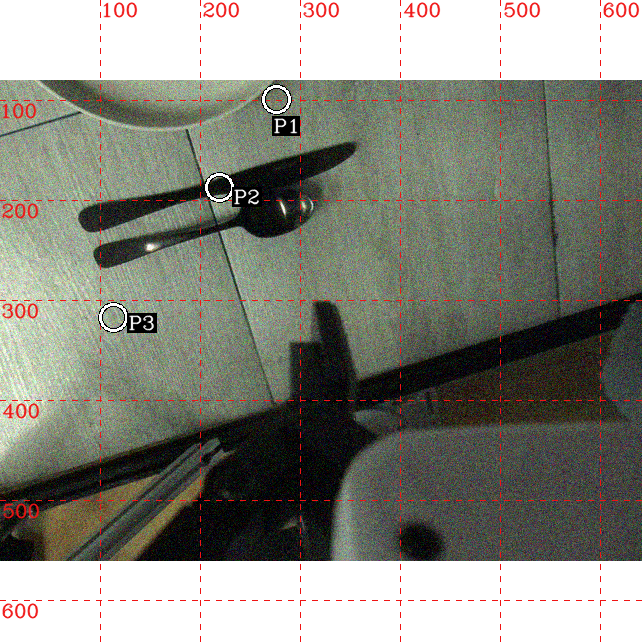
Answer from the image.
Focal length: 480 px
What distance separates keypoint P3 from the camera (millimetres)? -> 424 mm.
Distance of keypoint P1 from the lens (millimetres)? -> 386 mm.
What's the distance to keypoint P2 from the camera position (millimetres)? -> 399 mm.
